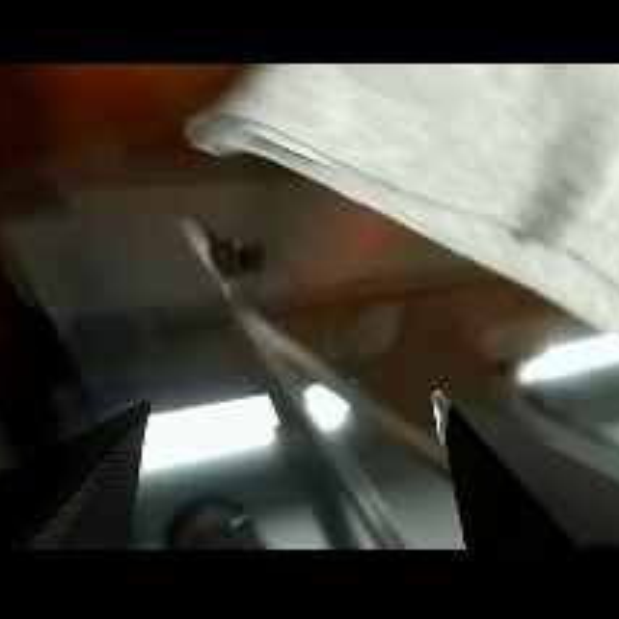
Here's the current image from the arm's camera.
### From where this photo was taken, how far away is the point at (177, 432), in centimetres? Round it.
28

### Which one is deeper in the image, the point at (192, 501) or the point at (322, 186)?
point at (192, 501)

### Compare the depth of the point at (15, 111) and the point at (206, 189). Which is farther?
point at (206, 189)

